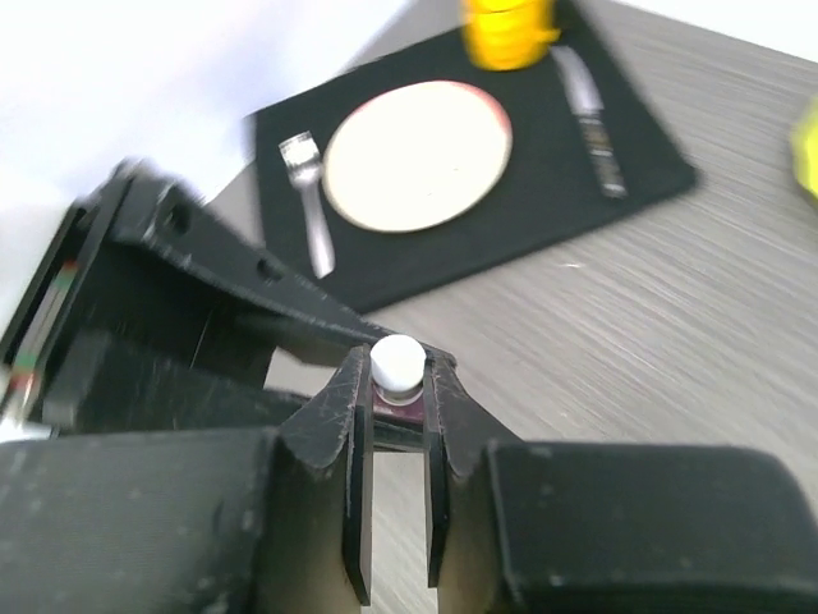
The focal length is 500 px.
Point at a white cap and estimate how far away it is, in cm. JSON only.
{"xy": [399, 357], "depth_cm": 13.5}
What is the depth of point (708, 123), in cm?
50.7
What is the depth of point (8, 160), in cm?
52.3
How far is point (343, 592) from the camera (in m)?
0.076
